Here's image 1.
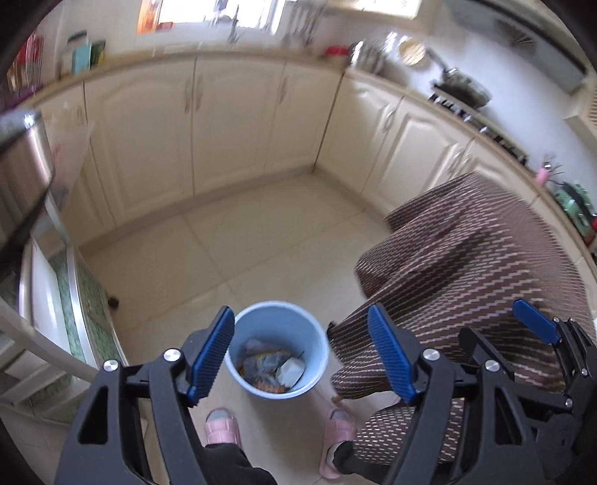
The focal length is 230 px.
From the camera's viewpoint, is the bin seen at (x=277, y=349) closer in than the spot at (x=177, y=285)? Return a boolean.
True
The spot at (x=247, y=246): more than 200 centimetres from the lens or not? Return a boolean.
False
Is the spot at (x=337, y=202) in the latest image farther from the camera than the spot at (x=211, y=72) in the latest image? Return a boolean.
True
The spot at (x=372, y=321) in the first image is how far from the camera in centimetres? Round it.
11
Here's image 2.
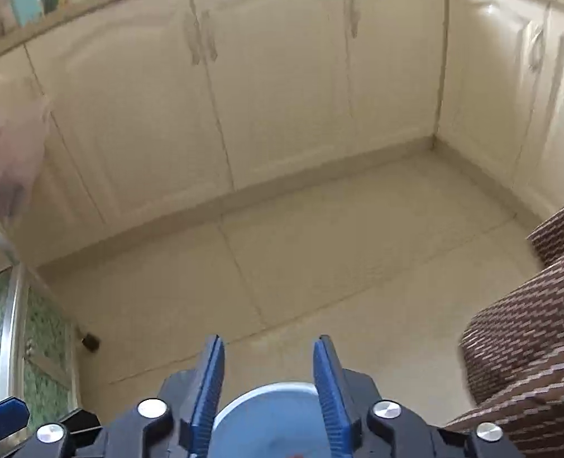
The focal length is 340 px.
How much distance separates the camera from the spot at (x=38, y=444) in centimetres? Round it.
5
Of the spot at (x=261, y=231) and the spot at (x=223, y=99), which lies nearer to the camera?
spot at (x=223, y=99)
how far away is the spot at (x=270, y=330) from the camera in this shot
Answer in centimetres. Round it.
82
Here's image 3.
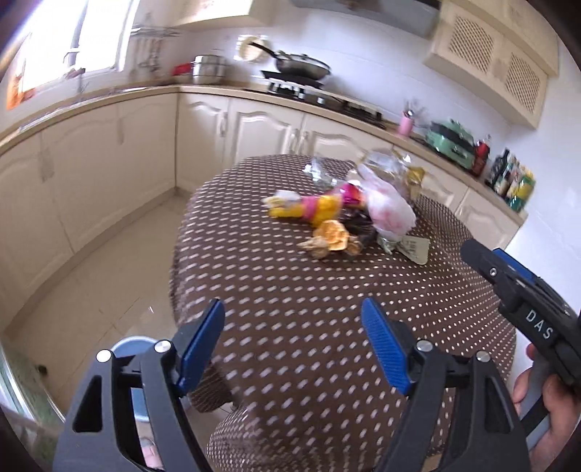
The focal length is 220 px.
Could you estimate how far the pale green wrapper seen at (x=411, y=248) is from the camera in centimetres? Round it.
27
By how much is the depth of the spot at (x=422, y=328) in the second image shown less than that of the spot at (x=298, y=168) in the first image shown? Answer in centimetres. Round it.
67
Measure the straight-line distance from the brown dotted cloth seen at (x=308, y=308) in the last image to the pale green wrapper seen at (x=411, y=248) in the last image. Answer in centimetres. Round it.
18
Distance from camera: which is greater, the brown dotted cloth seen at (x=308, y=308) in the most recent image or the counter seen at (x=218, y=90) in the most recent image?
counter
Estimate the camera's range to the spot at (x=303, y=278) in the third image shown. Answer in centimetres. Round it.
20
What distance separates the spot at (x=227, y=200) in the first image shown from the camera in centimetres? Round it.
118
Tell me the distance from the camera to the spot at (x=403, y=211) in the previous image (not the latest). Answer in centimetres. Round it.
109
